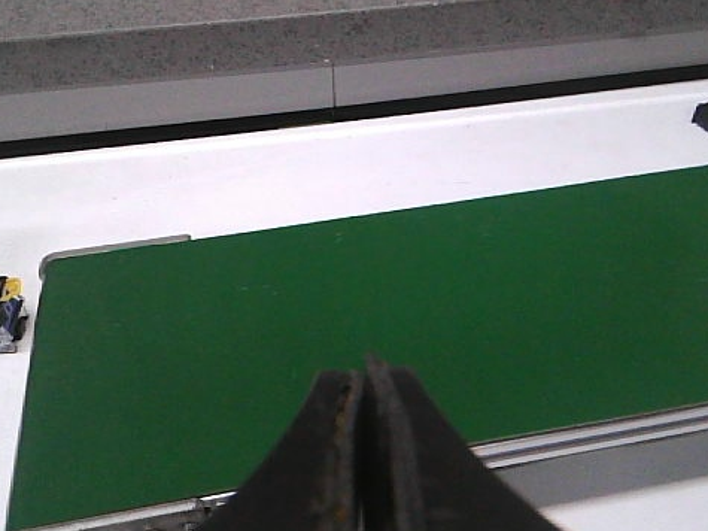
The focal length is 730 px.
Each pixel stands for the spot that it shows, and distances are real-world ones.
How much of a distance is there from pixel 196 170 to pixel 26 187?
123 mm

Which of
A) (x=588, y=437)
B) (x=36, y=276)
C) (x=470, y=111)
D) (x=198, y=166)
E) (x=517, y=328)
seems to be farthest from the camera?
(x=470, y=111)

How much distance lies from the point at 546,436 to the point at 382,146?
30.4 cm

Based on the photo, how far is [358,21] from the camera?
523 millimetres

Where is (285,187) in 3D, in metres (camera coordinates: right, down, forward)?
(-0.050, -0.057, 0.535)

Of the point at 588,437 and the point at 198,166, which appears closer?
the point at 588,437

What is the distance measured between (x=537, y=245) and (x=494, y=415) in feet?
0.360

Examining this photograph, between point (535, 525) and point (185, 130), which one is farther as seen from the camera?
point (185, 130)

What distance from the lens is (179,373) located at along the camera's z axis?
34.2 centimetres

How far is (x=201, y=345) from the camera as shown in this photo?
352 mm

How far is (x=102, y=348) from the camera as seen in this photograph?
13.91 inches

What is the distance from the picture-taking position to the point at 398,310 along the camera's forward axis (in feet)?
1.193

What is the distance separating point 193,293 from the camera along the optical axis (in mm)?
375

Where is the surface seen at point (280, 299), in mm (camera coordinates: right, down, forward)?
(-37, 17, 371)

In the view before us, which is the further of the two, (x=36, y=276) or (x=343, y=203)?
(x=343, y=203)

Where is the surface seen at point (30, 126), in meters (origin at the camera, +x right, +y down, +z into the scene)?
(-0.244, -0.105, 0.556)

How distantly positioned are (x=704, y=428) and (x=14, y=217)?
45.0 centimetres

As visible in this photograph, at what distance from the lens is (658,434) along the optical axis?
333 millimetres

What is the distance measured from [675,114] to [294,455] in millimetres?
579

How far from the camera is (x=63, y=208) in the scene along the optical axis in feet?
1.714

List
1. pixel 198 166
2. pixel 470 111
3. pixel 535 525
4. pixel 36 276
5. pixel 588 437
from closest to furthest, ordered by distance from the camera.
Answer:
pixel 535 525 < pixel 588 437 < pixel 36 276 < pixel 198 166 < pixel 470 111

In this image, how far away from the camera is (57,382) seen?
0.341 metres

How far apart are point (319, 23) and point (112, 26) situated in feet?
0.468
